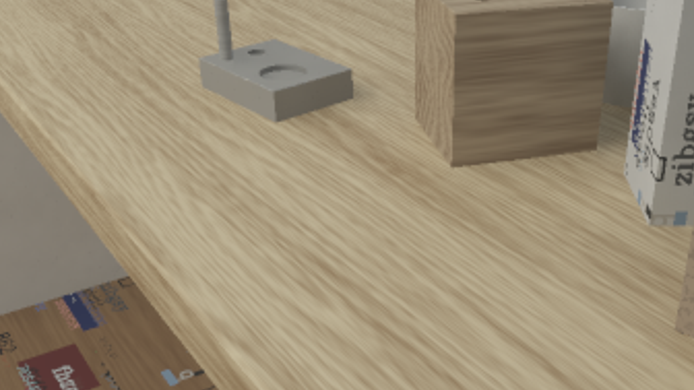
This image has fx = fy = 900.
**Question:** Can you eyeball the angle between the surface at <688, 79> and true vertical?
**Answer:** 0°

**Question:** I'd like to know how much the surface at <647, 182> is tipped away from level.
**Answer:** 89°

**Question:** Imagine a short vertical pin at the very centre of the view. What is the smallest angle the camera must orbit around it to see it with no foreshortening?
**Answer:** 27°

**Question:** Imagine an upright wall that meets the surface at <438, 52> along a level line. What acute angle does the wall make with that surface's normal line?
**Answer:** 90°

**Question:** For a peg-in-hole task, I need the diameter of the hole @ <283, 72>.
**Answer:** 1 inch

